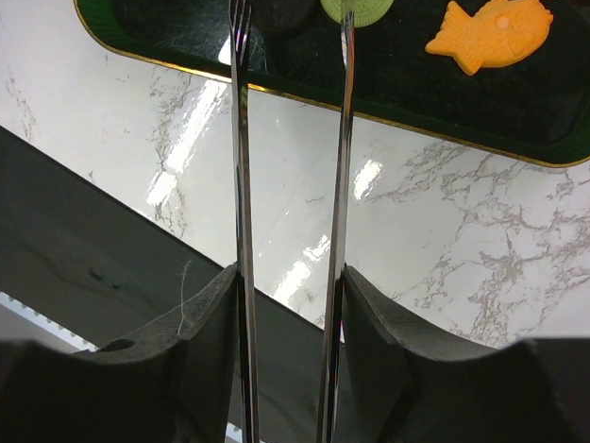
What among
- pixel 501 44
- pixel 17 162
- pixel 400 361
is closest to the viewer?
pixel 400 361

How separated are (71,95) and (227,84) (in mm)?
106

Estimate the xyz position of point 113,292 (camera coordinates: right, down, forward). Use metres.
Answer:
(-0.136, 0.053, 0.275)

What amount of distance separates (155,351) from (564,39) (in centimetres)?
26.2

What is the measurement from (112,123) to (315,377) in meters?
0.236

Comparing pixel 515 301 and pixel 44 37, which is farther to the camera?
pixel 515 301

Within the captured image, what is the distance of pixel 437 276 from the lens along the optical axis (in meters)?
0.259

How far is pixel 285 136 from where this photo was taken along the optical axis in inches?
9.44

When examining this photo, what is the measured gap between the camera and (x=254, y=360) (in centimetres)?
28.1

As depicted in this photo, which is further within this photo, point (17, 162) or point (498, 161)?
point (17, 162)

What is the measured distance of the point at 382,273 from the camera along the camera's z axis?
0.261 m

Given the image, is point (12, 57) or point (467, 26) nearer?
point (467, 26)

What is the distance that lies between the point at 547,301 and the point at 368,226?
13.9cm

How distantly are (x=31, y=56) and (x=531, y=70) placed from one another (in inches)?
12.26

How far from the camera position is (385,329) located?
83 mm

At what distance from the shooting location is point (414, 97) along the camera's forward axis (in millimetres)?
224

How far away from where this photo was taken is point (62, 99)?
24.4 cm

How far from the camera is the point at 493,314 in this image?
26.3 centimetres

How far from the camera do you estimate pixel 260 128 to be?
0.786 feet

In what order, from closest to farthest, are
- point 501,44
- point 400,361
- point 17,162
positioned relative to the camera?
point 400,361
point 501,44
point 17,162

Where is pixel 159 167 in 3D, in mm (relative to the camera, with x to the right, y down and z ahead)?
(-93, -37, 252)

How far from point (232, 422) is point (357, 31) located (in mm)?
298

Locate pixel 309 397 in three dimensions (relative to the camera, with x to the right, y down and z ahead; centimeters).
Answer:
(1.1, 13.9, 29.0)
